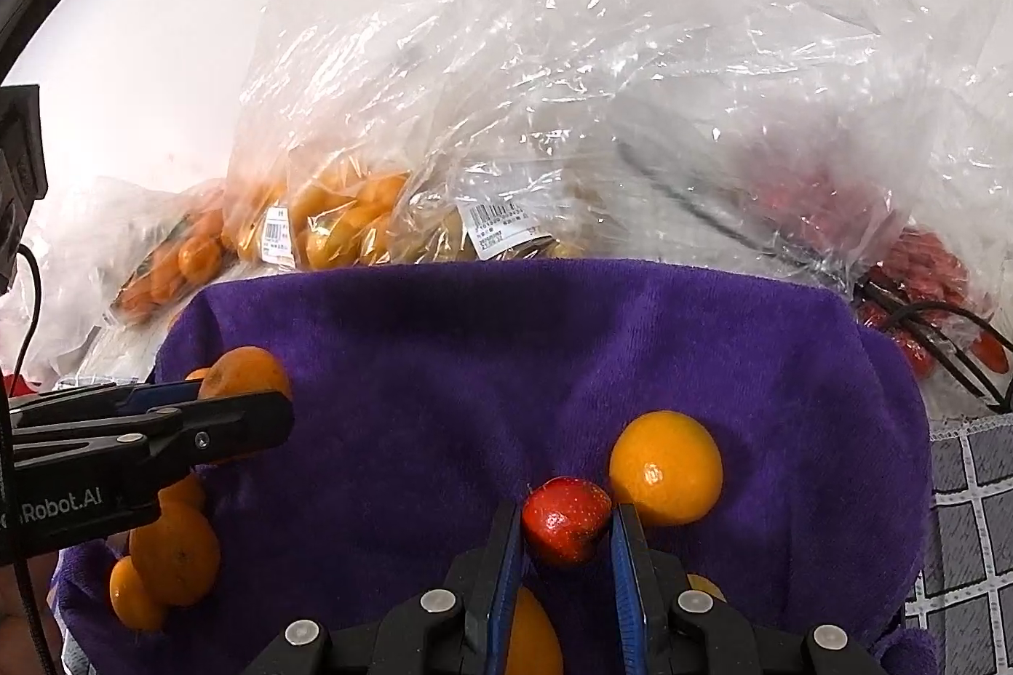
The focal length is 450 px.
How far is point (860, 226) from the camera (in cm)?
14.0
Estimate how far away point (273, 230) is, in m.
0.228
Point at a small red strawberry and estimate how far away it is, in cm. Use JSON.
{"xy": [566, 519], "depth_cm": 10.7}
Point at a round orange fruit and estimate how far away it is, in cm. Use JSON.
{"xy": [666, 468], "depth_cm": 12.0}
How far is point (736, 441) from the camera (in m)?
0.146
